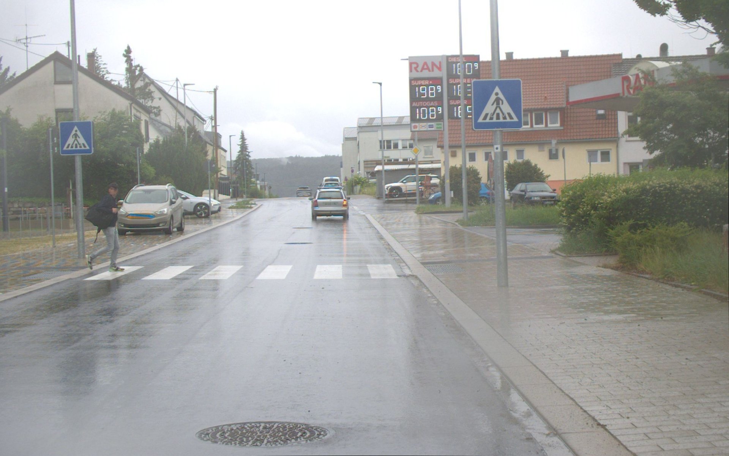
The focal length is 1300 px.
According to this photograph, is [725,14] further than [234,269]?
No

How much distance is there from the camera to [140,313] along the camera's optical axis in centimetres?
2938

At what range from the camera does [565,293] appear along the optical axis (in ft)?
59.0

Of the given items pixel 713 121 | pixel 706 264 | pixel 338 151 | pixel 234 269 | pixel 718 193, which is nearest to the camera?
pixel 706 264

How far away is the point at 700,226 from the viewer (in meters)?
21.5

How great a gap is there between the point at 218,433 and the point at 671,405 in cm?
310

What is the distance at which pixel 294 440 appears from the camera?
7.94 metres

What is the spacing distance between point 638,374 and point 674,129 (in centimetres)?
3576

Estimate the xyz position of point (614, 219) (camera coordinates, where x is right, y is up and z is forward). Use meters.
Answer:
(5.16, 0.08, 26.53)

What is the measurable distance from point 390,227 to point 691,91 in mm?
27609

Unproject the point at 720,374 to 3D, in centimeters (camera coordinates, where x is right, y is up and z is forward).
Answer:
(275, -115, 998)

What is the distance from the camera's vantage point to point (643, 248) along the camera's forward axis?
21.5 metres

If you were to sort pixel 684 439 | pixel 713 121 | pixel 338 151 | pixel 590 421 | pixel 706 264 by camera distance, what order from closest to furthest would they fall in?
pixel 684 439
pixel 590 421
pixel 706 264
pixel 338 151
pixel 713 121

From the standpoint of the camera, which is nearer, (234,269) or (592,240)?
(234,269)

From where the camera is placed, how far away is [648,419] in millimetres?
8381

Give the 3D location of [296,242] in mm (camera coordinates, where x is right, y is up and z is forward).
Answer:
(-973, -278, 19404)

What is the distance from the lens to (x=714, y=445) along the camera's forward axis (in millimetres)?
7533

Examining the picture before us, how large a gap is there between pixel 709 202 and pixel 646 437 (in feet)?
62.4

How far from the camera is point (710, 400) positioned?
9.05 m

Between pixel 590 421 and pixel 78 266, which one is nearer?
pixel 590 421

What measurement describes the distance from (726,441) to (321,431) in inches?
98.1

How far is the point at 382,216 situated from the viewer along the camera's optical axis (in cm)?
1947

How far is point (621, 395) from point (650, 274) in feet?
35.5
